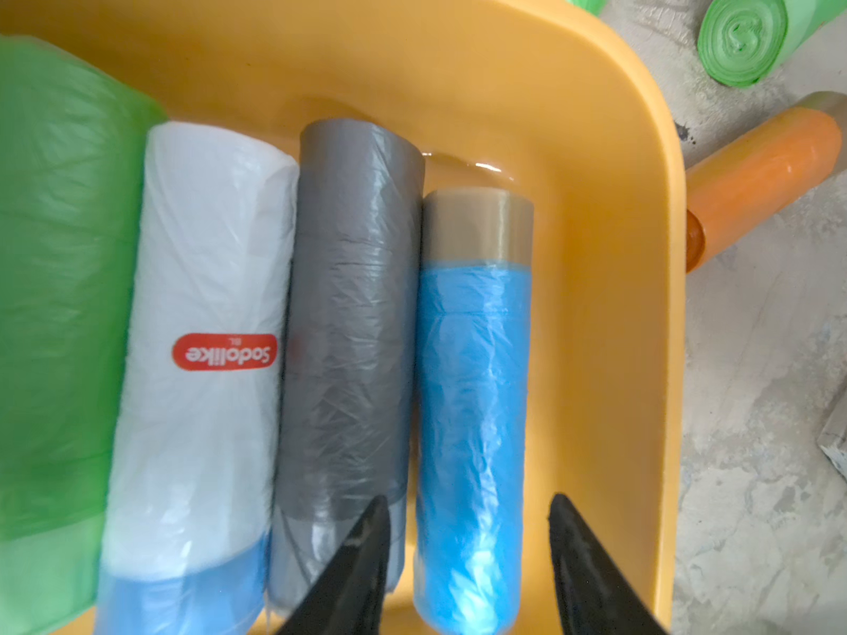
The grey roll near x=349, y=366 is the target; the vertical direction the white roll near x=187, y=532 needs to travel in the image is up.
Measured against the grey roll near x=349, y=366, the green roll near x=66, y=124 falls to the left in the image.
Compared with the white roll near x=187, y=532, the jaws are further to the right in the image.
